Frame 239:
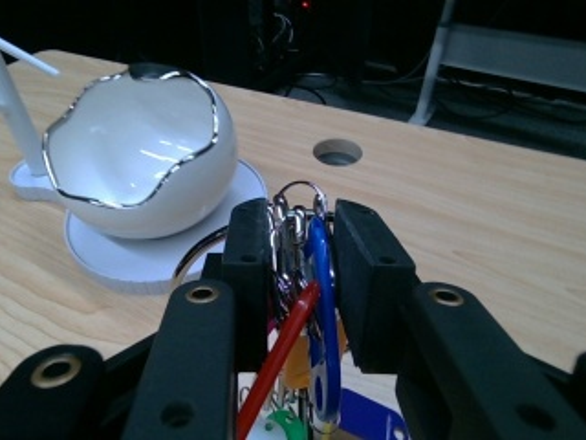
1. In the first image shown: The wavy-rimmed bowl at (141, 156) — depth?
It's 0.277 metres away.
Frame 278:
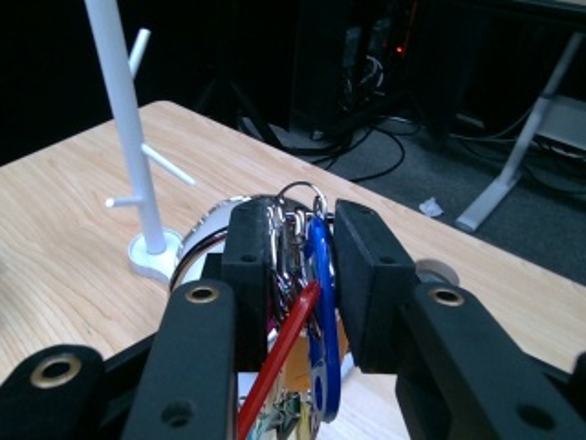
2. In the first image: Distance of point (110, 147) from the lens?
That's 0.283 metres.
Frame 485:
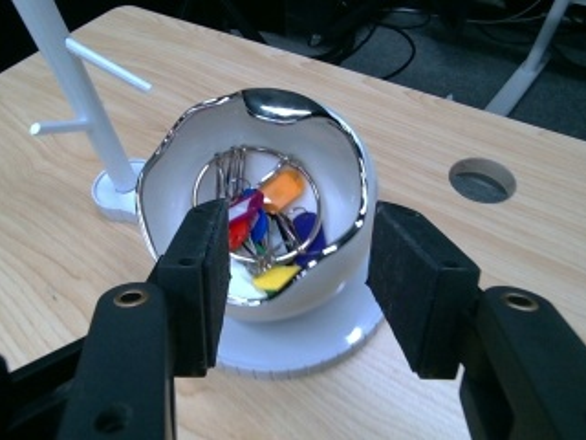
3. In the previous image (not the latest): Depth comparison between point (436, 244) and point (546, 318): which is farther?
Point (436, 244) sits farther back.
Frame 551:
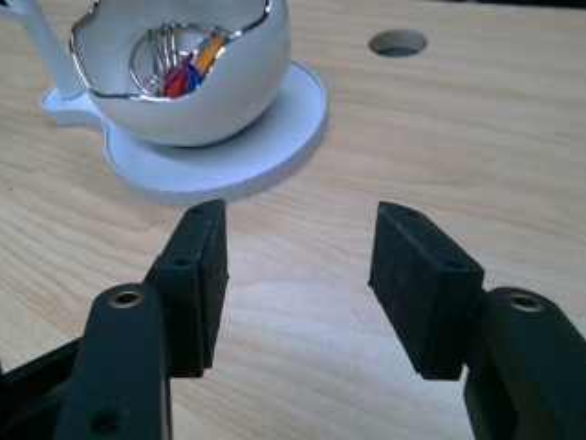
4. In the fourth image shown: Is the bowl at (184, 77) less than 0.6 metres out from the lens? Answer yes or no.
yes
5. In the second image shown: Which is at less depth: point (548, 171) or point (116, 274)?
It looks like point (116, 274) is nearer.
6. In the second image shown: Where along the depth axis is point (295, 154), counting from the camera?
It's about 1.727 metres away.
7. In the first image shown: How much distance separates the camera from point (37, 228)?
Maybe 0.329 metres.
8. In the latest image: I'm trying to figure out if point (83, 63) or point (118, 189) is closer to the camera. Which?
Pretty sure it's point (83, 63).
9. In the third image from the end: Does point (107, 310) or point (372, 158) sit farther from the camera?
Probably point (372, 158).
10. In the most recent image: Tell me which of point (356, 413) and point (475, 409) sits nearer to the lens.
Looks like point (475, 409).
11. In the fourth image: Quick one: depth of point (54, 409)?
Roughly 0.059 metres.
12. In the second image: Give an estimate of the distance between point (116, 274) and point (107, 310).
~0.045 metres
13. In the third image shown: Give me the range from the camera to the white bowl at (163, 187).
0.241 metres.
